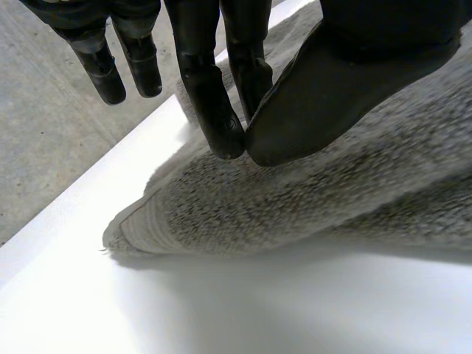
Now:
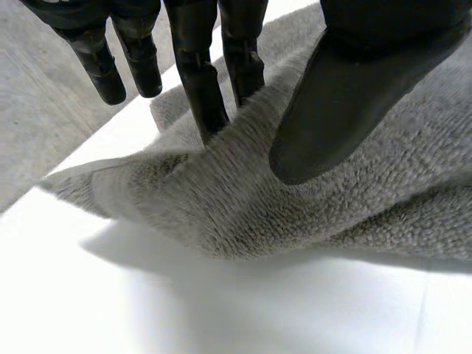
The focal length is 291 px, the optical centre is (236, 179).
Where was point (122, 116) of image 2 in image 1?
[145, 126]
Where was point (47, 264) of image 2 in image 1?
[68, 274]
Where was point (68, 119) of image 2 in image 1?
[92, 128]
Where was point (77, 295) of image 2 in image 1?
[97, 308]
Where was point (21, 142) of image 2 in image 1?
[46, 152]
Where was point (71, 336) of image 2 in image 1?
out of view
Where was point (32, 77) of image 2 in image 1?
[58, 88]
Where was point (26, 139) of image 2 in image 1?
[52, 149]
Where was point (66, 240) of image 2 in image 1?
[87, 248]
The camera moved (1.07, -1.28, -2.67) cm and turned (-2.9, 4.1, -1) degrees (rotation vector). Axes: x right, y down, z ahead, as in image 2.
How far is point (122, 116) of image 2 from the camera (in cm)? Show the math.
Match in image 1: (145, 126)
Lens distortion: small
Corrected for the turn = (145, 126) rotated by (2.9, -4.1, 1) degrees = (122, 107)
Disparity in y = 107 - 116 = -9 px, too small to triangulate
Estimated depth ≈ 54.6 cm
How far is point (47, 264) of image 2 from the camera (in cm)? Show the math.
Match in image 1: (68, 274)
Lens distortion: small
Corrected for the turn = (68, 274) rotated by (2.9, -4.1, 1) degrees = (40, 259)
Disparity in x = 40 - 47 = -7 px, too small to triangulate
Estimated depth ≈ 30.2 cm
